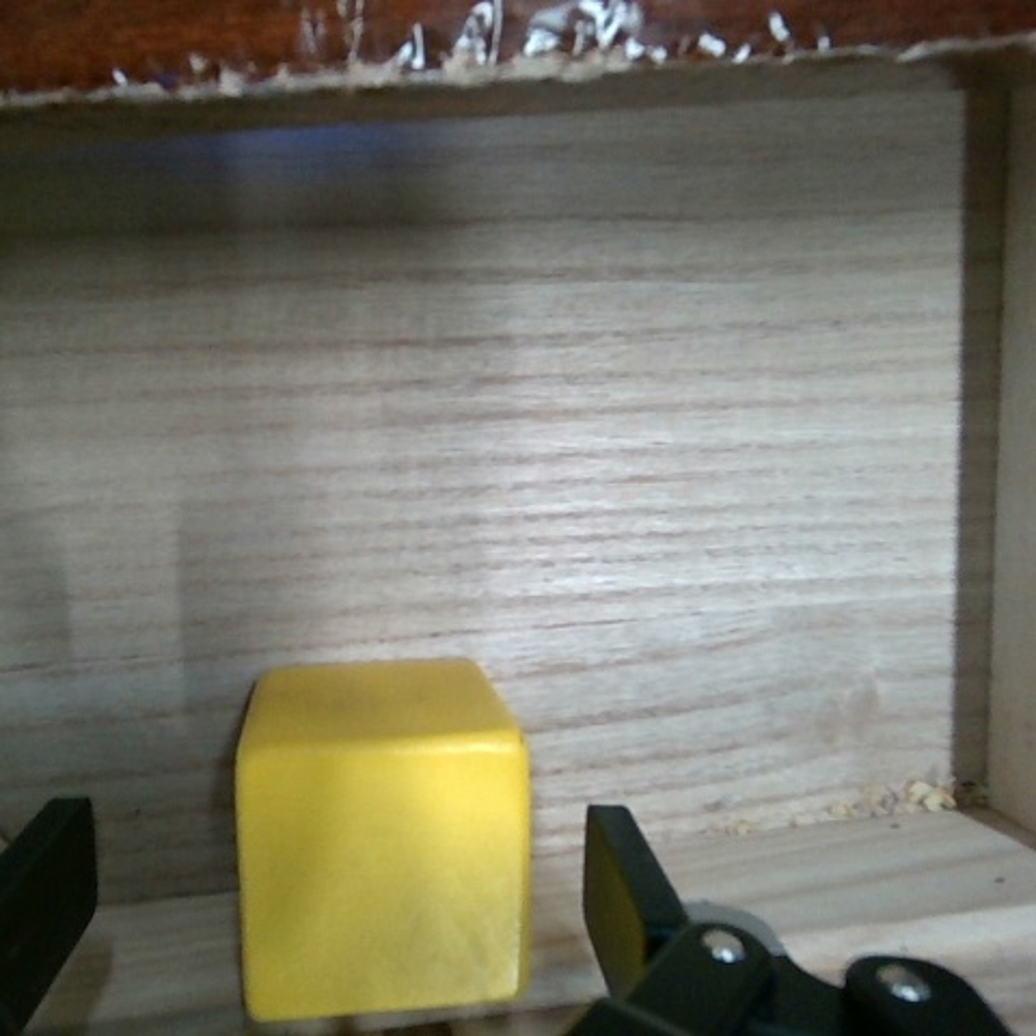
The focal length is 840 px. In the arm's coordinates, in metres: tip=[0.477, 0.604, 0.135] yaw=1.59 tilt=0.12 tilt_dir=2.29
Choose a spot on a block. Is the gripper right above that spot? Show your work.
Block: at (383, 832)
Going straight down, the gripper lands at: (347, 825)
Error right in the picture ≈ 0.005 m
Error up in the picture ≈ 0.009 m
Picture right, in the arm's axes = (cos(yaw), sin(yaw)) = (cos(1.59), sin(1.59)) = (-0.019, 1.000)
Picture up, in the arm's axes = (-sin(yaw), cos(yaw)) = (-1.000, -0.019)
Move = error right × picture right + error up × picture up = 0.005 × (-0.019, 1.000) + 0.009 × (-1.000, -0.019) = (-0.009, 0.005) m
New position = tip + move = (0.477, 0.604) + (-0.009, 0.005) = (0.468, 0.609) m
Length of the move = √((-0.009)² + 0.005²) = 0.010 m
Lined up (within 0.02 m)? 0.010 < 0.02, so yes
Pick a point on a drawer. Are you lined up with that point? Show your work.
Drawer: at (355, 387)
Going straight down, the gripper lands at: (347, 825)
Error right in the picture ≈ 0.004 m
Error up in the picture ≈ 0.087 m
Picture right, in the arm's axes = (cos(yaw), sin(yaw)) = (cos(1.59), sin(1.59)) = (-0.019, 1.000)
Picture up, in the arm's axes = (-sin(yaw), cos(yaw)) = (-1.000, -0.019)
Move = error right × picture right + error up × picture up = 0.004 × (-0.019, 1.000) + 0.087 × (-1.000, -0.019) = (-0.087, 0.002) m
New position = tip + move = (0.477, 0.604) + (-0.087, 0.002) = (0.390, 0.606) m
Length of the move = √((-0.087)² + 0.002²) = 0.087 m
Lined up (within 0.02 m)? 0.087 ≥ 0.02, so no
